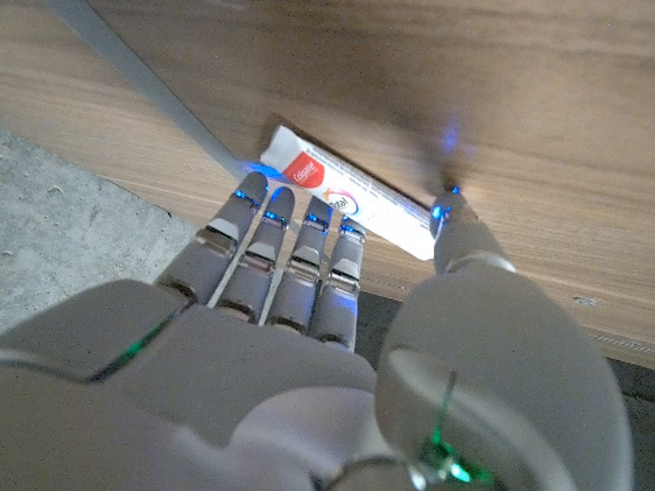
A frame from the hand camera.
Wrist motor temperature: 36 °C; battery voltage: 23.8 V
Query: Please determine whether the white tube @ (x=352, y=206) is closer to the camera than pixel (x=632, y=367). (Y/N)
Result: Y
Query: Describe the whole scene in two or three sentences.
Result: A grey robotic hand with blue lights at its fingertips reaches towards a white Colgate tube on a wood-grain surface. A grey strip crosses the wood at the upper left, and a rough grey surface is visible at the left edge.
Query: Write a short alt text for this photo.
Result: A robotic hand with glowing fingertips reaches for a Colgate tube on a wooden surface.
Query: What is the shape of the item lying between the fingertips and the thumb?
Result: It is long and narrow, like a flattened tube.
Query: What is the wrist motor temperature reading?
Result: The wrist motor temperature is 36 °C.
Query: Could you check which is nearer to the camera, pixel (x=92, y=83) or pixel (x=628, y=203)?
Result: Pretty sure it's pixel (x=628, y=203).
